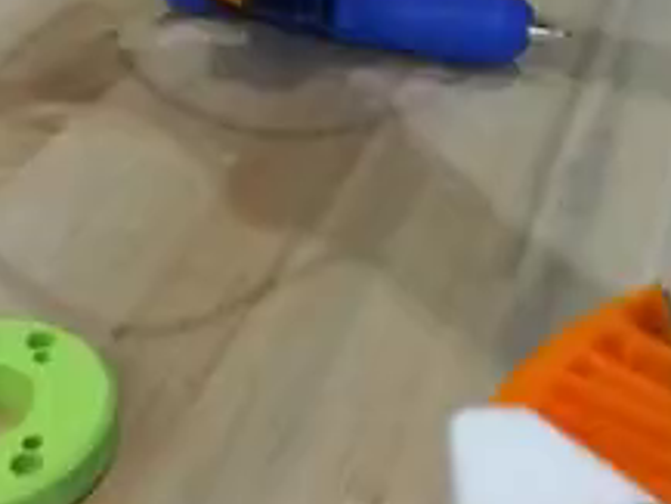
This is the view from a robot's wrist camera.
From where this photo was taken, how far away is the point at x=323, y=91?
approx. 0.581m
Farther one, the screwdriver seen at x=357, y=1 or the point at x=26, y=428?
the screwdriver seen at x=357, y=1
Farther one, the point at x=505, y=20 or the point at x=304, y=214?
the point at x=505, y=20
